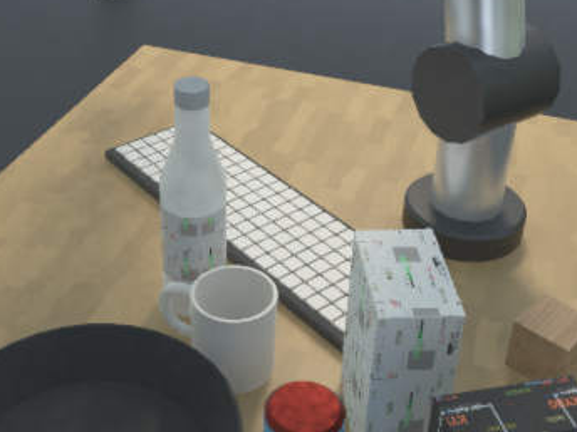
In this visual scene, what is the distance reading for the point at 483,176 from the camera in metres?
0.922

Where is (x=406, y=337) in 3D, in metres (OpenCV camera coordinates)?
(0.082, 0.084, 0.650)

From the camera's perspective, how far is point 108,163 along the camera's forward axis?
3.547 ft

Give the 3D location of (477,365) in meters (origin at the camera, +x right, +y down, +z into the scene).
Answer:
(0.167, 0.132, 0.834)

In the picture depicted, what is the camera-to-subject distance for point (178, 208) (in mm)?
798

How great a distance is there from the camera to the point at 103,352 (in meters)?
0.791

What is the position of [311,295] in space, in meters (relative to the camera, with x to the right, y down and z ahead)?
(0.021, 0.075, 0.878)

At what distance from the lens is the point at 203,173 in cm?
78.6

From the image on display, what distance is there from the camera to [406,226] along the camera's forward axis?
982 mm

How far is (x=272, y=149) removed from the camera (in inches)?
44.12

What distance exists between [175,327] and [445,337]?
0.270 metres

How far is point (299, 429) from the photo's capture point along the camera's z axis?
590 millimetres

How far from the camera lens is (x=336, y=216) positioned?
98.7 cm
